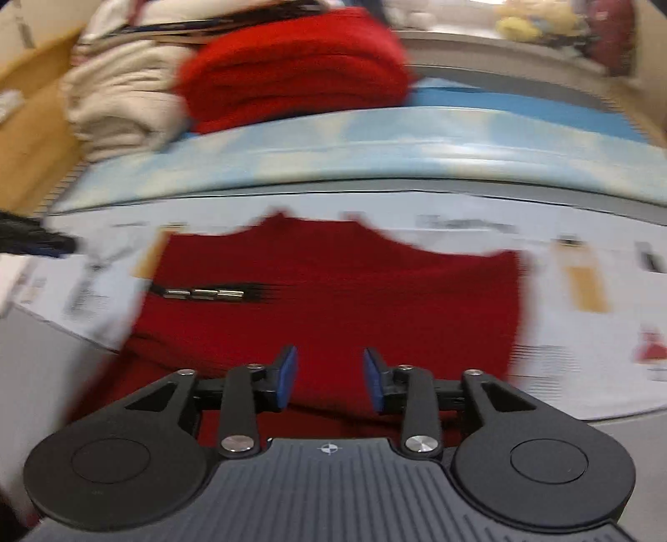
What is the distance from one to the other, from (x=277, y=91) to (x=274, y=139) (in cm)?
13.5

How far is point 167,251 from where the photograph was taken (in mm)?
399

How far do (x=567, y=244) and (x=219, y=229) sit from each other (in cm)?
50.8

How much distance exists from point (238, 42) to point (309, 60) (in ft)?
0.616

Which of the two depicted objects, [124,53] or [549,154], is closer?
[549,154]

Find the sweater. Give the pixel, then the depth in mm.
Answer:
[334, 288], 321 mm

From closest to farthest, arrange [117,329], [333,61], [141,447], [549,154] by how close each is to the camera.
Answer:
1. [141,447]
2. [117,329]
3. [549,154]
4. [333,61]

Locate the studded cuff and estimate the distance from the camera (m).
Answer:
(204, 293), 0.343 m

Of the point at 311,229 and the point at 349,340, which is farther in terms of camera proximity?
the point at 311,229

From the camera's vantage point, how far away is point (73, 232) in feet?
1.903

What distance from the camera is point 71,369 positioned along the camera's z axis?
1.078ft

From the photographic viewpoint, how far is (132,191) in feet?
2.000

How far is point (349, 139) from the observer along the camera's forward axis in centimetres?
56.2

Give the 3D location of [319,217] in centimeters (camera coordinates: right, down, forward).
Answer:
(-1.8, -9.0, 43.7)

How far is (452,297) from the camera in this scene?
11.06 inches

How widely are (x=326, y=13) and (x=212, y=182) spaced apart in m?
0.503

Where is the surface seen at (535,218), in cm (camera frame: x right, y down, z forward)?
(28.7, -8.8, 36.8)

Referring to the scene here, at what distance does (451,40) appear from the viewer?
2.583ft

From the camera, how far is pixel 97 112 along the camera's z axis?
67.5cm
